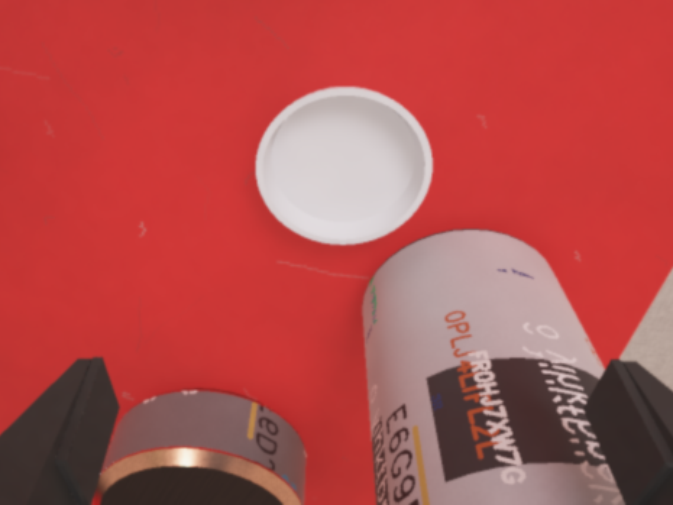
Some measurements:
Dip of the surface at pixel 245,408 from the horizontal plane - 89°
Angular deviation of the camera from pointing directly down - 36°
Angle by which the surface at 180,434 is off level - 90°
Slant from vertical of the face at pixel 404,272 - 0°
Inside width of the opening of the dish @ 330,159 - 4.7 cm
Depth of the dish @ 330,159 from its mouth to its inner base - 0.7 cm
